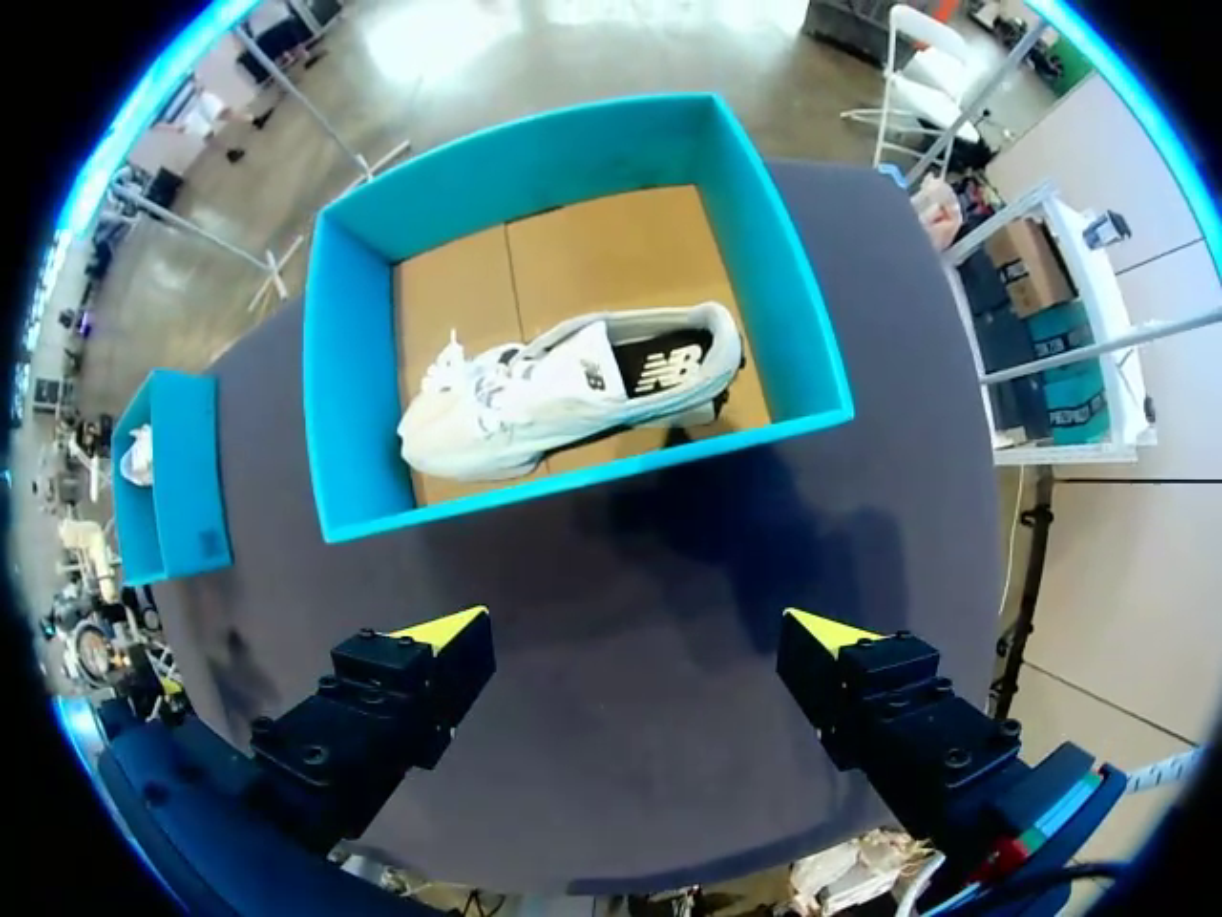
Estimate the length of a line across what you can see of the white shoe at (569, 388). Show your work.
True size ≈ 8.9 cm
Edges: (561, 321), (577, 446)
Size in pixels = √((577 - 561)² + (446 - 321)²) = 126 px
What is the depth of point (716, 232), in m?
0.348
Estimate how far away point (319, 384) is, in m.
0.235
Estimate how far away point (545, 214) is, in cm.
35.7
